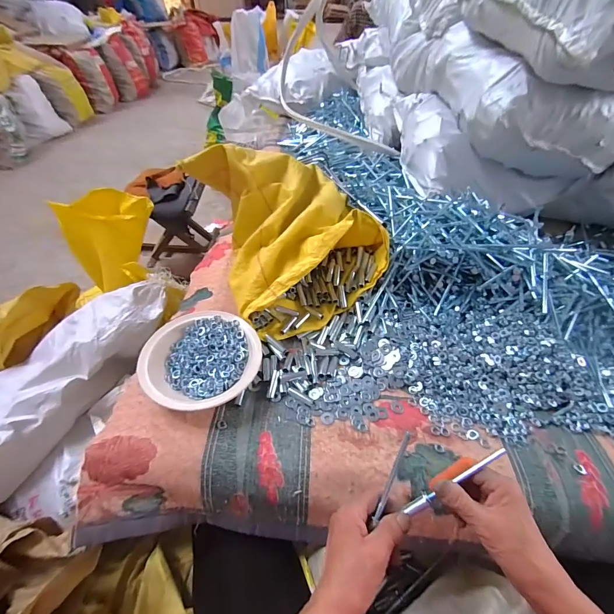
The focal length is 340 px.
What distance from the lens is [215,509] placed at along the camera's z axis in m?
0.441

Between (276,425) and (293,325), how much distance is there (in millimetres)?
175

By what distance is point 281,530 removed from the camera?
0.445 meters

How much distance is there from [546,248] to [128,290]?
88.2 cm

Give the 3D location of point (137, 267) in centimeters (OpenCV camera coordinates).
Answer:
(-43.6, -10.1, 86.9)

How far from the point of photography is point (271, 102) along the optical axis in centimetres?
133.3

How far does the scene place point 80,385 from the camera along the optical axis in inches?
29.24

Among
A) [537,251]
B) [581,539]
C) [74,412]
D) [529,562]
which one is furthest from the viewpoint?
[74,412]

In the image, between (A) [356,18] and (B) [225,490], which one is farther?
(A) [356,18]

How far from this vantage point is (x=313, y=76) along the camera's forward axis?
4.027 feet

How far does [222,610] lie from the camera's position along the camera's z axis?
1.430ft

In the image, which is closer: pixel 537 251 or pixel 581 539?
pixel 581 539

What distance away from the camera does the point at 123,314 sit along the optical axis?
2.610 ft

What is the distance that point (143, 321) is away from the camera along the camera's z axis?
2.650ft

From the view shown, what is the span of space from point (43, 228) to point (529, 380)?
1890mm

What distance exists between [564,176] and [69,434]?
1179mm

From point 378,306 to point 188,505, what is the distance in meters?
0.424

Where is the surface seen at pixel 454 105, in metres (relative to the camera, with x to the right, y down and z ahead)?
(0.302, -0.413, 0.689)

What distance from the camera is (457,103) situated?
0.673m

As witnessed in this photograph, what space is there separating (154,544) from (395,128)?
1.151 meters

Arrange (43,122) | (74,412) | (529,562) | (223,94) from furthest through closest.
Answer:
1. (43,122)
2. (223,94)
3. (74,412)
4. (529,562)

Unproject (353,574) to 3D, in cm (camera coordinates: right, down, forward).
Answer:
(4.2, 24.0, 30.3)

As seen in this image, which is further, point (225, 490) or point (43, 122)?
point (43, 122)
